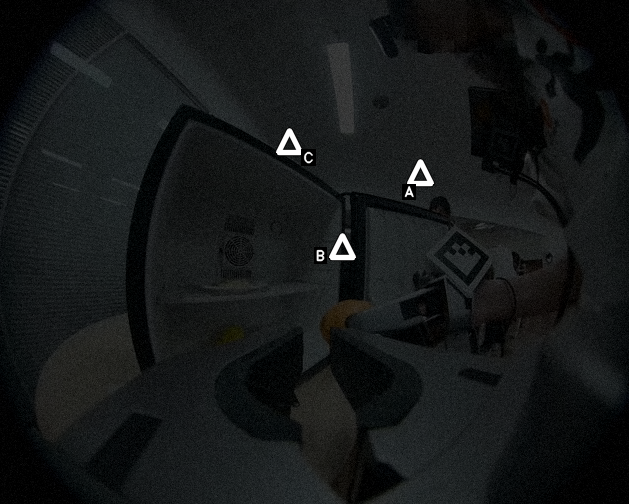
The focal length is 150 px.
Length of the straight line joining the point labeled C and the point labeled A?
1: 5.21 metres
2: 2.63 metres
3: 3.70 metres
2
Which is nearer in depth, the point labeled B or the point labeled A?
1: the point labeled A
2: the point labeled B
2
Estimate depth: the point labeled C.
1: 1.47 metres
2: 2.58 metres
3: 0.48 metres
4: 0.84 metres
2
